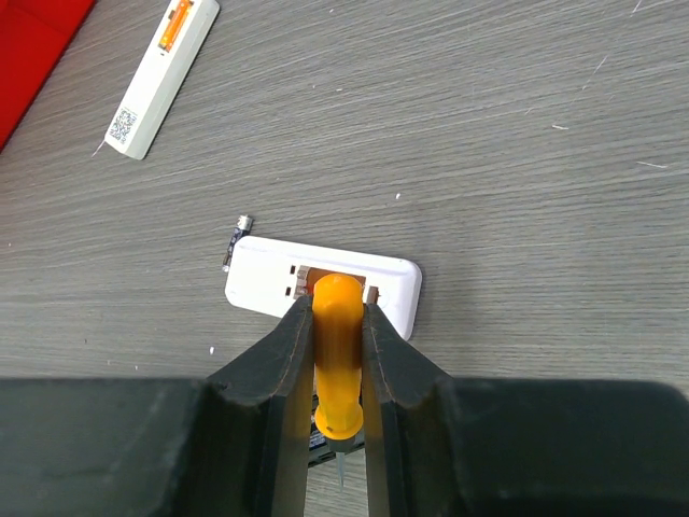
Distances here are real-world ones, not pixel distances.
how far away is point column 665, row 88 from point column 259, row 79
roughly 0.258 meters

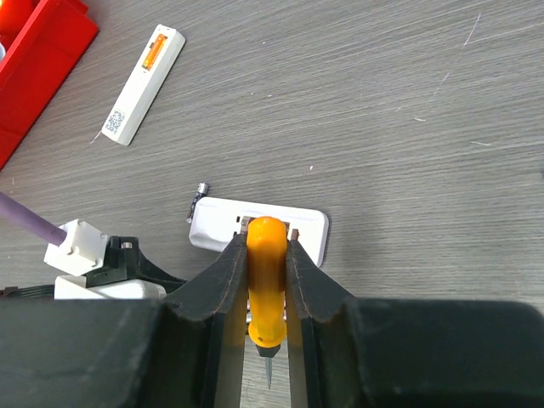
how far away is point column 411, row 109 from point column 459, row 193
roughly 0.078 meters

